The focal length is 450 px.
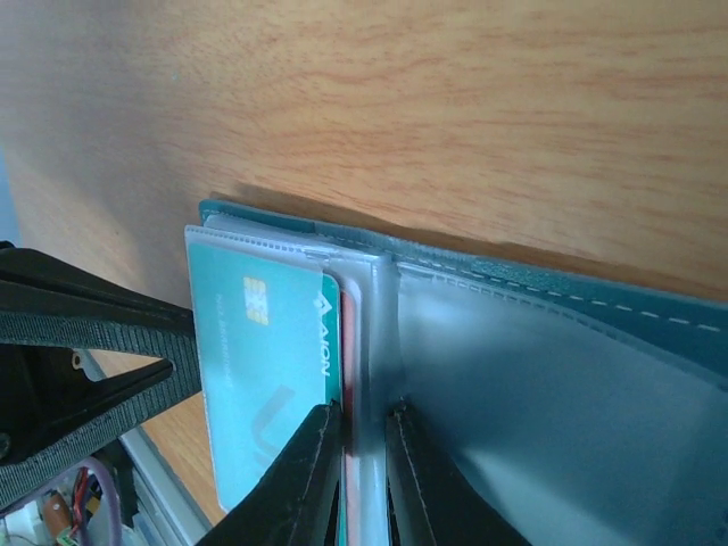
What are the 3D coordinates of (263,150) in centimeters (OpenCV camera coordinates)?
(-2.5, -3.1, 11.5)

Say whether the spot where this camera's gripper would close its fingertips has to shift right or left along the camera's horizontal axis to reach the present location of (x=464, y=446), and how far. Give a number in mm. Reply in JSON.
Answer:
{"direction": "right", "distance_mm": 19}

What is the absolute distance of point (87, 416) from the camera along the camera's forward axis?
0.422 feet

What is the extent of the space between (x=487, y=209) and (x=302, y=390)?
5.8cm

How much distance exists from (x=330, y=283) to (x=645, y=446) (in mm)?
57

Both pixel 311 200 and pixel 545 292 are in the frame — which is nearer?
pixel 545 292

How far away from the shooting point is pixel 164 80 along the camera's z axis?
14.9 cm

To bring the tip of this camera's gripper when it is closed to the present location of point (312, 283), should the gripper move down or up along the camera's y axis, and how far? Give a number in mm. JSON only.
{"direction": "up", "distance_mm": 31}

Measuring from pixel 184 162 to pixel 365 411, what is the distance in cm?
10.7

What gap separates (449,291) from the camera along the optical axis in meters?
0.077

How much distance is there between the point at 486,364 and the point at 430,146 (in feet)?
0.127

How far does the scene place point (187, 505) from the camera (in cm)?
26.4

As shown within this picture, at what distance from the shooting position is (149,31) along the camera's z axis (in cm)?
15.0

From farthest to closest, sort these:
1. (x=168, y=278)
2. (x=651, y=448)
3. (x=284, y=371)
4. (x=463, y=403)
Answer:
1. (x=168, y=278)
2. (x=284, y=371)
3. (x=463, y=403)
4. (x=651, y=448)

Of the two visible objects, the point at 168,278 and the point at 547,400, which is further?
the point at 168,278

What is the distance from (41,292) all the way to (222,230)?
59mm

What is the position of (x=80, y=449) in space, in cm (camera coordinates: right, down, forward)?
(-8.0, 5.1, 12.5)

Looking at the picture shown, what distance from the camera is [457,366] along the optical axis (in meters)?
0.080

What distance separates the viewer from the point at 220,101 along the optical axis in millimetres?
126

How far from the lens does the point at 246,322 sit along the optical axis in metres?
0.110

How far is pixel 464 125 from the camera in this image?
0.236 feet

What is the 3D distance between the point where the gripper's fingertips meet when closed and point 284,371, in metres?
0.023

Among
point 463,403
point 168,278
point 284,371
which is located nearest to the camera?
point 463,403

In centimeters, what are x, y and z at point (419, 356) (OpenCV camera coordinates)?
(1.1, 1.7, 8.6)

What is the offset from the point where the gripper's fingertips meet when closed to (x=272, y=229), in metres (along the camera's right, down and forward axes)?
(-0.022, -0.044, 0.016)

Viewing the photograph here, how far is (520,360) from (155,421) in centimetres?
24.0

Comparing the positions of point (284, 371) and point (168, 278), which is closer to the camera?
point (284, 371)
